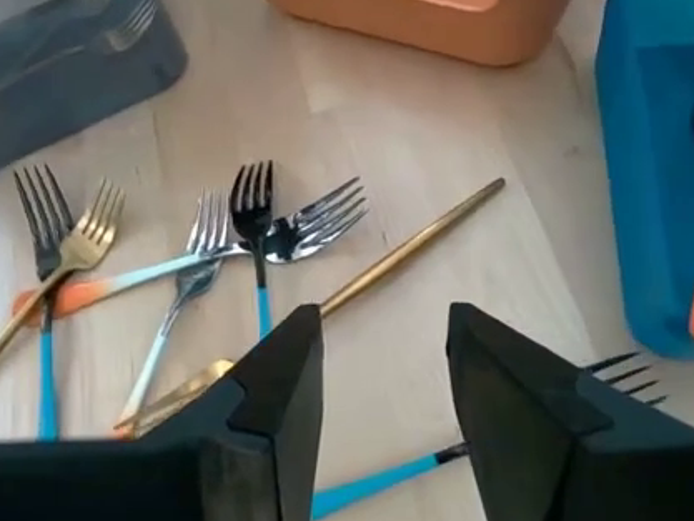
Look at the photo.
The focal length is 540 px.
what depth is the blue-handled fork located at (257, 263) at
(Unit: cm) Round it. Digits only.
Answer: 27
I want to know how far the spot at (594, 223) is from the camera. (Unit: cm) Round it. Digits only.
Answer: 26
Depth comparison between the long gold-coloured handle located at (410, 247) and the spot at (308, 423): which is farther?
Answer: long gold-coloured handle located at (410, 247)
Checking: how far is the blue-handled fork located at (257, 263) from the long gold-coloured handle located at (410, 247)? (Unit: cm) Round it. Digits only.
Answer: 8
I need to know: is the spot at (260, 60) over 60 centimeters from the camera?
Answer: nope
